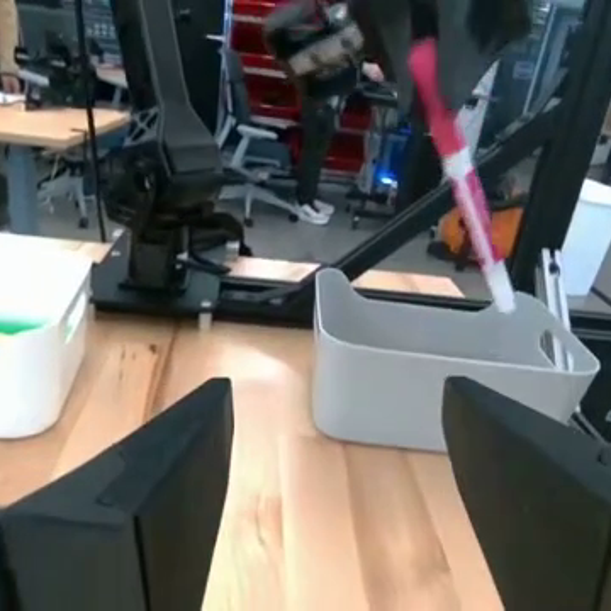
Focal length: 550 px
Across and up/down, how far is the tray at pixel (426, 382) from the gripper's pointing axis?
right: 3.0 inches, then down: 4.5 inches
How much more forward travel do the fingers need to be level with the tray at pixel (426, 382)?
around 9.0 inches
